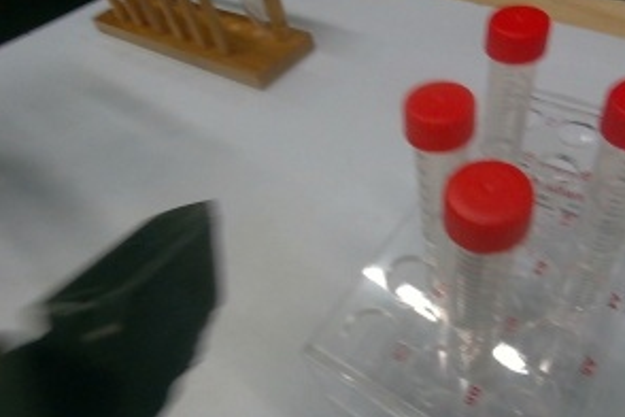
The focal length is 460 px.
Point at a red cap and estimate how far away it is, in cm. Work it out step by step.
Location: (487, 194)
Opposite edges: (488, 160), (488, 252)
Span in the image = 252 − 160 = 92 px
True span ≈ 2.2 cm
Depth = focal length × true span / span in the image = 460 × 2.2 / 92 = 11.0 cm
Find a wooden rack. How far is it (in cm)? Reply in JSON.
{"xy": [169, 20], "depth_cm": 38.9}
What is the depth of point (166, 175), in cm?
31.3
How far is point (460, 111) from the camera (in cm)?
12.3
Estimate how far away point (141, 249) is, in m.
0.07
